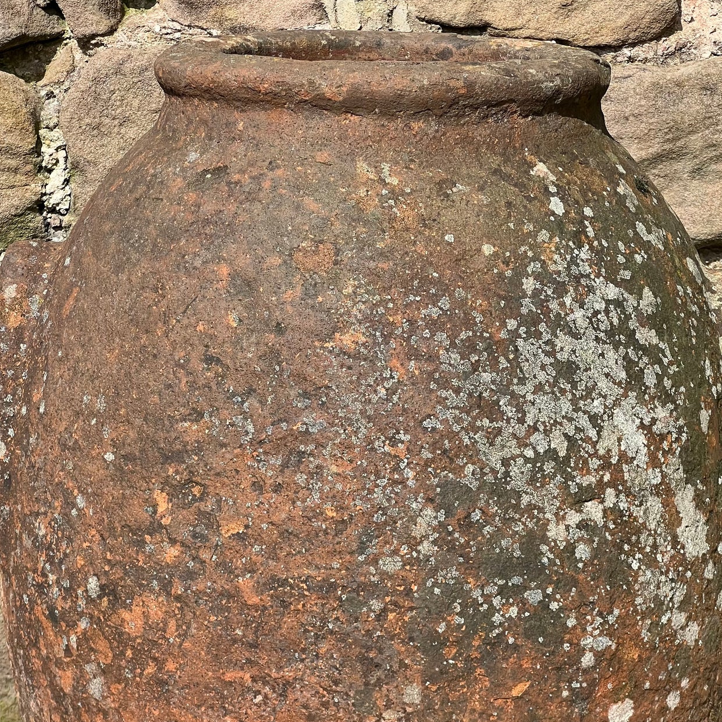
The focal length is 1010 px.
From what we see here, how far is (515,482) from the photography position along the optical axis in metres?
0.90

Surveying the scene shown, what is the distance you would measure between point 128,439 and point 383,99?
0.40 meters

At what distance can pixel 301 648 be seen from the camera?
35.6 inches

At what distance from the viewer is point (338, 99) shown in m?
0.94

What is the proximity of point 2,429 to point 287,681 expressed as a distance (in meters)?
0.44

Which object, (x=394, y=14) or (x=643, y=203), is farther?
(x=394, y=14)

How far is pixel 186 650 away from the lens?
935mm

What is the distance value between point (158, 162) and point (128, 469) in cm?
32

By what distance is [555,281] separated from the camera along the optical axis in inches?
37.3

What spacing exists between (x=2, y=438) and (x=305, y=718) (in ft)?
1.51

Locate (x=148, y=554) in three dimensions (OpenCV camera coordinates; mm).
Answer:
(-196, 178, 937)

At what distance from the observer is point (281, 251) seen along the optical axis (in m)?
0.93

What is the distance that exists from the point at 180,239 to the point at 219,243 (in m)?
0.04

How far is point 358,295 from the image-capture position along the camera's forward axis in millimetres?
907

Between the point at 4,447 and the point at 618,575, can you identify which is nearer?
the point at 618,575

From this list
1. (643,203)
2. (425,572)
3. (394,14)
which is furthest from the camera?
(394,14)

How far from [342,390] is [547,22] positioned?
102 centimetres

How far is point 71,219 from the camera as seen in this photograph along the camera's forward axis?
176cm

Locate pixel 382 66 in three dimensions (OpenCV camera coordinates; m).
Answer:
(0.02, -0.28, 0.95)

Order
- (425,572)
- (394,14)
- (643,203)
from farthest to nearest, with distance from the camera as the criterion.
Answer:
1. (394,14)
2. (643,203)
3. (425,572)

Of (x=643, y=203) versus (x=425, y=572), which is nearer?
(x=425, y=572)

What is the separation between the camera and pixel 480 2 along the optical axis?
166cm

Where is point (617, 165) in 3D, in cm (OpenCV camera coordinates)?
(28, -21, 108)
